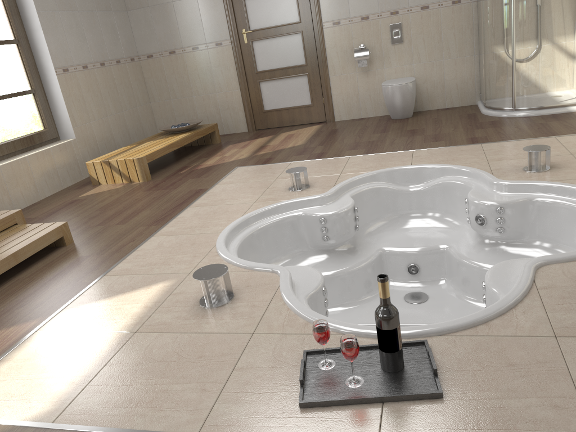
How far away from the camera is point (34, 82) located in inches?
183

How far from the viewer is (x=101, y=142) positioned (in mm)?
5270

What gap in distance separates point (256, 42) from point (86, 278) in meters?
3.89

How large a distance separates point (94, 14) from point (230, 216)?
348cm

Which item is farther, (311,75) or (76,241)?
(311,75)

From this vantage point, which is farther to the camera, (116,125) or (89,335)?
(116,125)

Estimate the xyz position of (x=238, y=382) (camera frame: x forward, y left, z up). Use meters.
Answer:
(1.58, 0.16, -0.53)

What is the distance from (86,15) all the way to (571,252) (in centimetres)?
504

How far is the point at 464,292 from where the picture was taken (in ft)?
9.81

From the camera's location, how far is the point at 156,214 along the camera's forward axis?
11.3ft

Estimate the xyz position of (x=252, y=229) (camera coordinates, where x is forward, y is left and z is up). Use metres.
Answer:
(3.00, 0.21, -0.08)

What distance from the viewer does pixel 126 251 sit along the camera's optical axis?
2.86 m

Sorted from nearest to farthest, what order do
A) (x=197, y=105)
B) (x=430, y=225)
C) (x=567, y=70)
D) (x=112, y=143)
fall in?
(x=430, y=225) → (x=567, y=70) → (x=112, y=143) → (x=197, y=105)

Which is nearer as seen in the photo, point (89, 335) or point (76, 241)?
point (89, 335)

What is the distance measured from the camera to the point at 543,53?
164 inches

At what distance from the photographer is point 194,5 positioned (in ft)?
18.5

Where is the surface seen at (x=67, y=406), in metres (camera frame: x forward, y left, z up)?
(1.61, 0.71, -0.62)

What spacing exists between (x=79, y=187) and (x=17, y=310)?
98.9 inches

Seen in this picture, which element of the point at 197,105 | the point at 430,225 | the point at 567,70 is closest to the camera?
the point at 430,225

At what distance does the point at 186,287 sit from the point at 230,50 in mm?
4101

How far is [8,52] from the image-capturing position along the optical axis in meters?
4.42

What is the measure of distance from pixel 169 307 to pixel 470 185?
2.01 metres

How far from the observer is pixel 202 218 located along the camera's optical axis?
318 cm
